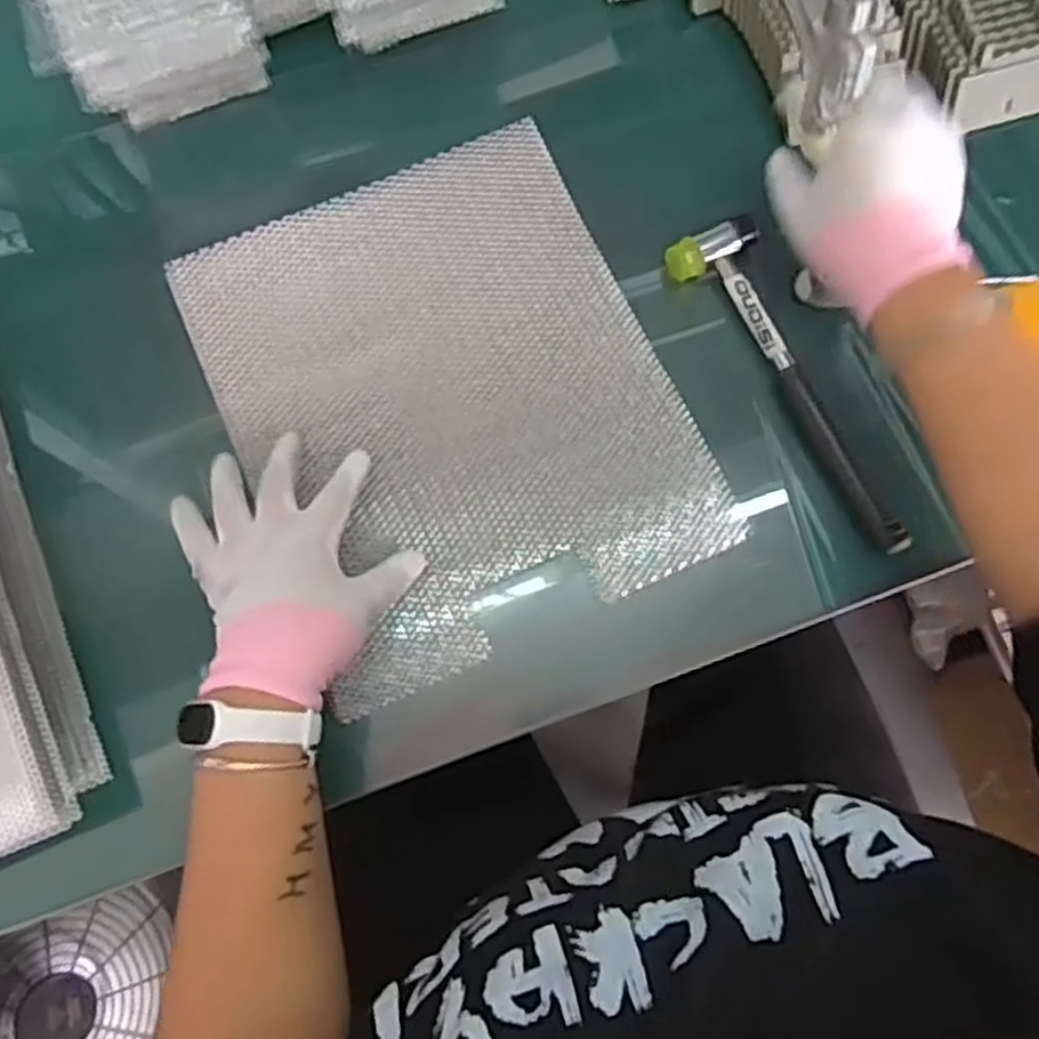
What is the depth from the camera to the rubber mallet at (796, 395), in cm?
55.6
